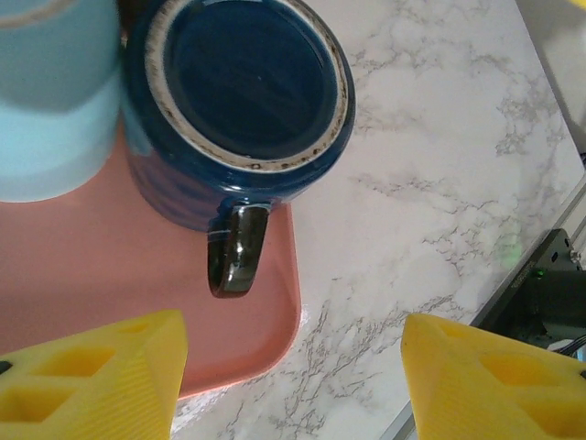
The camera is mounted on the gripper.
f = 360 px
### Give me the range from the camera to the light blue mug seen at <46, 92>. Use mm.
93 mm

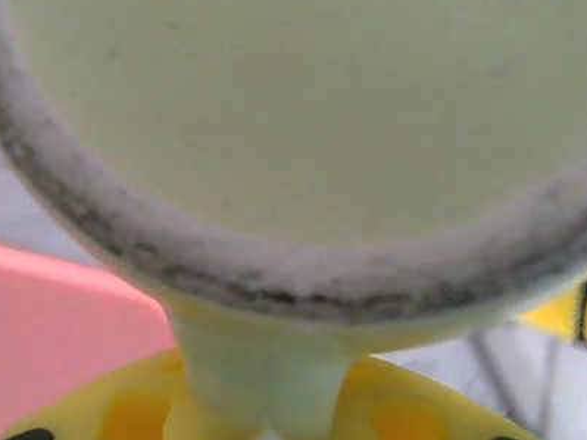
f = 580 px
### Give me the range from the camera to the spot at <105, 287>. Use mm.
383 mm

